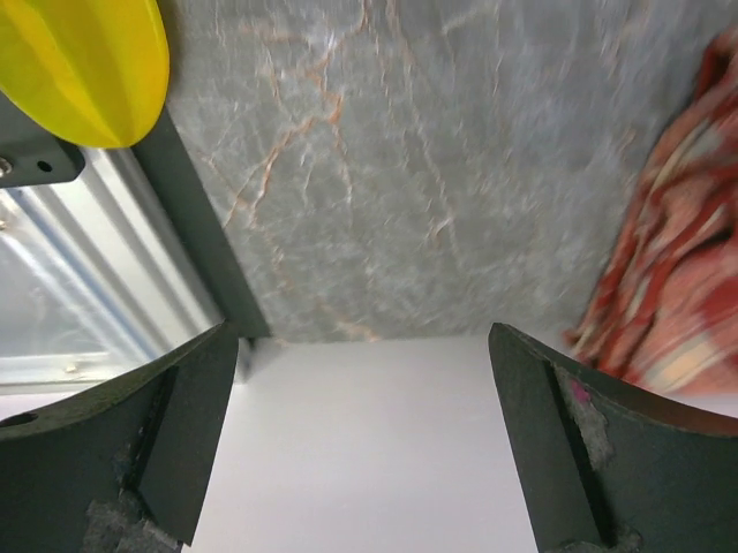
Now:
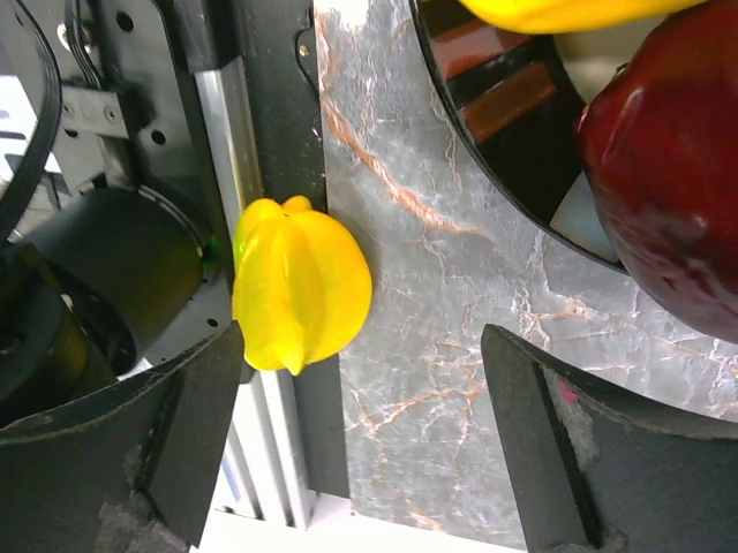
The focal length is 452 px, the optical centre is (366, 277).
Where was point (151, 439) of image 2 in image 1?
on the gripper
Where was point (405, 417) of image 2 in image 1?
[277, 181]
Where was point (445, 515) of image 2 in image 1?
[371, 314]
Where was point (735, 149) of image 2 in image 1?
out of view
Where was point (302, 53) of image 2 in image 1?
out of view
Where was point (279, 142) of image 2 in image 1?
out of view
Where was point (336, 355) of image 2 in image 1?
[170, 115]
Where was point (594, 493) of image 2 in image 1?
on the gripper
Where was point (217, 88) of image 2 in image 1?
out of view
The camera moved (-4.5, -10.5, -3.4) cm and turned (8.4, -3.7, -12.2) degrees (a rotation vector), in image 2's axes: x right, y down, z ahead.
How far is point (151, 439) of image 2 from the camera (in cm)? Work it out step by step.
Match in image 1: it moves with the camera, so can't triangulate
Estimated depth ≈ 8.8 cm
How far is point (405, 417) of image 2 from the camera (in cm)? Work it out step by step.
Match in image 1: (277, 181)
Lens distortion: small
With the camera's turn undone = (277, 181) rotated by (-8.4, 3.7, 12.2) degrees = (323, 236)
Parallax in y = 236 - 417 = -181 px
Pixels from centre = 236 - 277 = -41 px
Depth = (focal length * move down - pixels from centre * move ahead) / parallax = (452 * (-10.5) - (-41) * (-3.4)) / (-181) = (-4746 - 139.4) / (-181) = -4885.4 / (-181) = 27.0 cm
